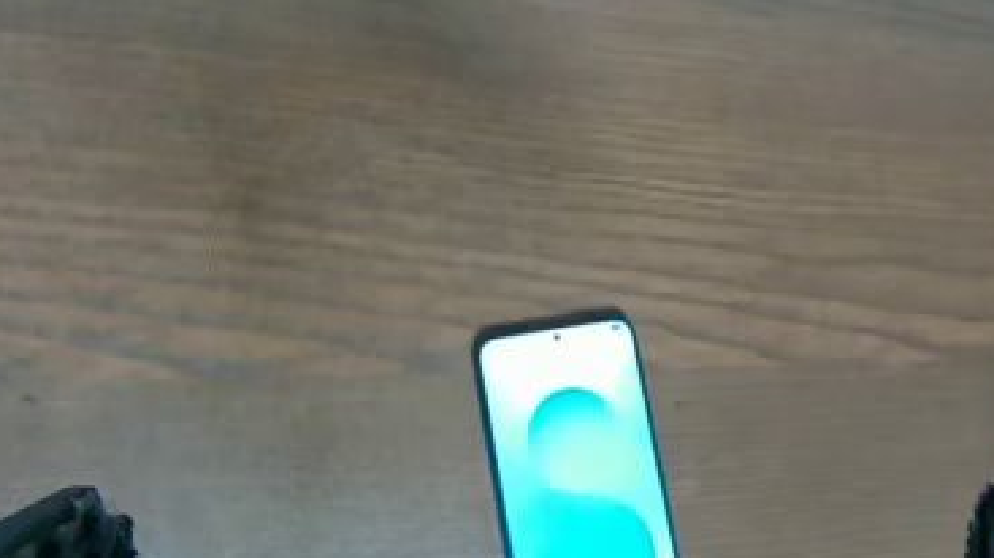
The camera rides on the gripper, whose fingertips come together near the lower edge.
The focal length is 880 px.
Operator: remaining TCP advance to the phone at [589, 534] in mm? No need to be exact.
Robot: 210
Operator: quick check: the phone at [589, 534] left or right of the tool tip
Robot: right
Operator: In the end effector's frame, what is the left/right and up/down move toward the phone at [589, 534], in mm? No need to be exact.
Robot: right by 14; down by 205
